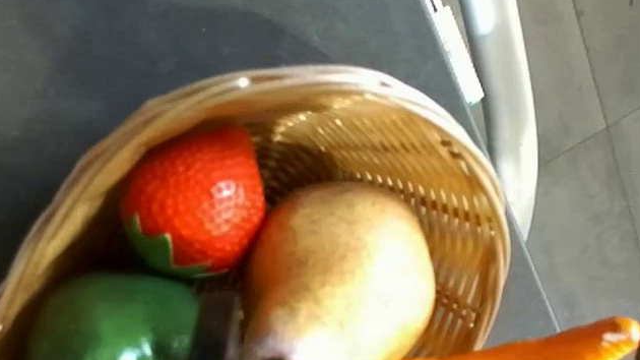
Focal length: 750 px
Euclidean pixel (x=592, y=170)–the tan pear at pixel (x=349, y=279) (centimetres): 139.6
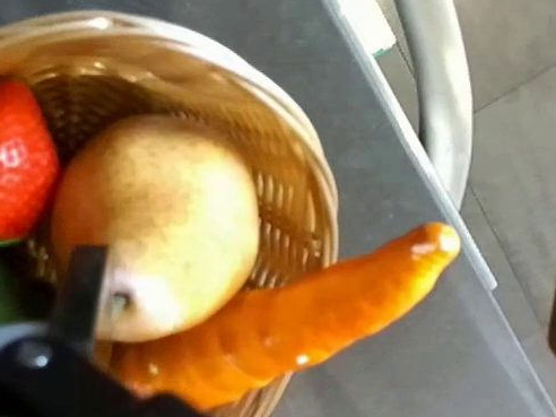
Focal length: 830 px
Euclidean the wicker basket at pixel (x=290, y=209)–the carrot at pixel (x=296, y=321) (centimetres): 4.3
